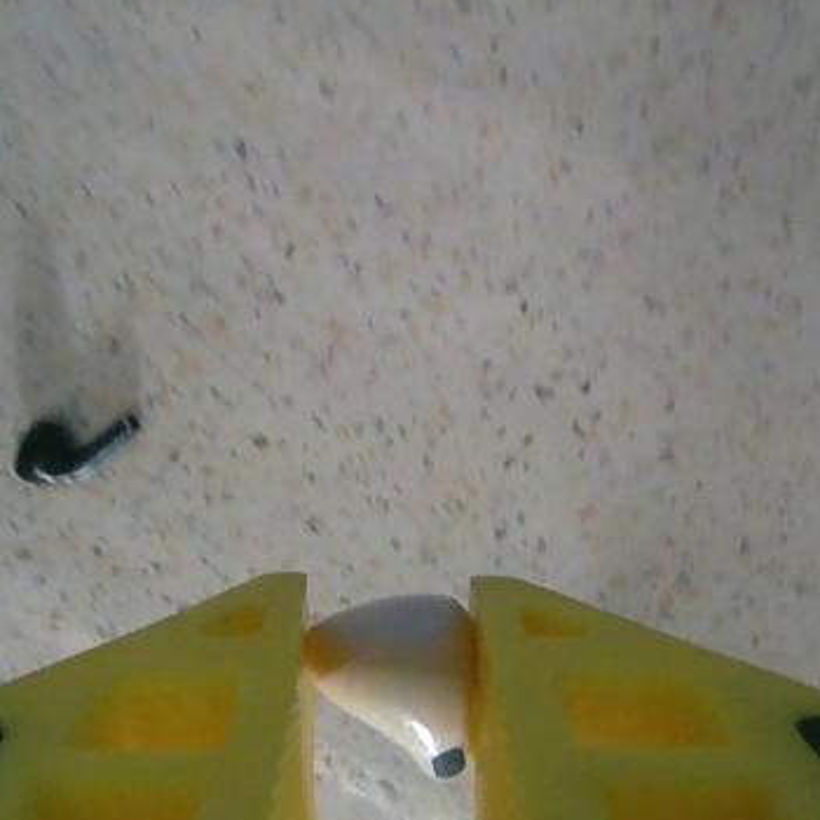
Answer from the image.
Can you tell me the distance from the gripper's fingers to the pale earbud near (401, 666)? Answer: about 0.5 in
